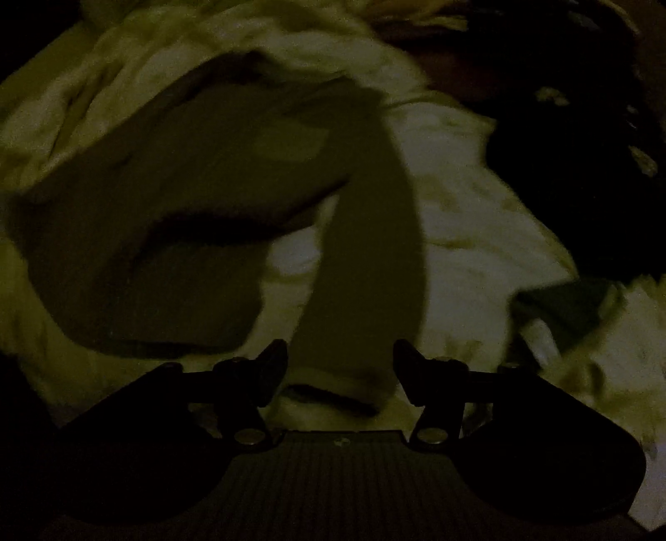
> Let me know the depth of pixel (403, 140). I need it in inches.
14.3 in
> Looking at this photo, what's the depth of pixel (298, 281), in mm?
237 mm
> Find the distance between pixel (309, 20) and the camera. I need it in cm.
40.1 cm
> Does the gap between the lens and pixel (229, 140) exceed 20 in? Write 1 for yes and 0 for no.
0
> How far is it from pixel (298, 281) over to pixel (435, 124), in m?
0.312 m
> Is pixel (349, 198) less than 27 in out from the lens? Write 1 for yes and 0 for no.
1
